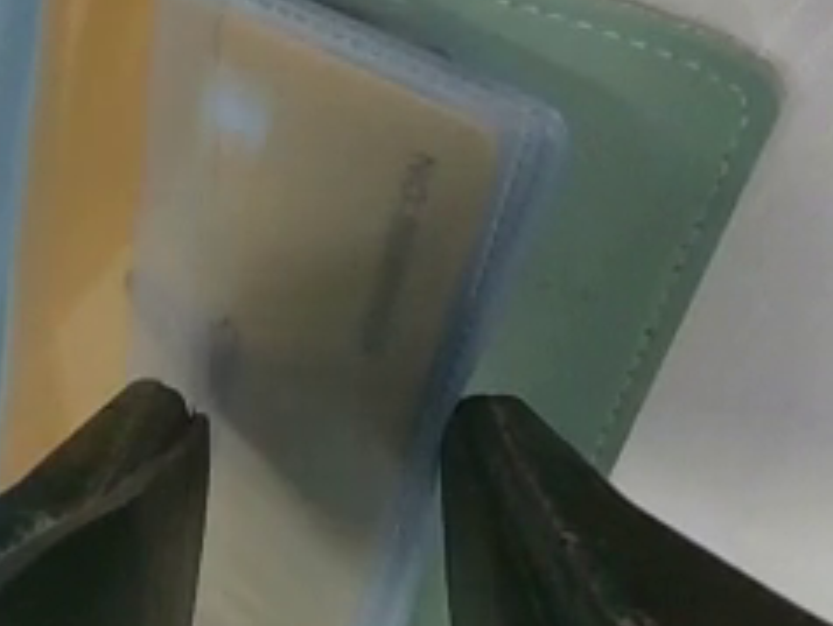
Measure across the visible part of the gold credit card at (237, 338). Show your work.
Real size ≈ 5.4 cm
Edges: (19, 286), (434, 386)
Size in the image = √((434 − 19)² + (386 − 286)²) = 427 px
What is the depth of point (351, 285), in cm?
15.7
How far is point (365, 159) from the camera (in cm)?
14.9
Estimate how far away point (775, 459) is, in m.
0.17
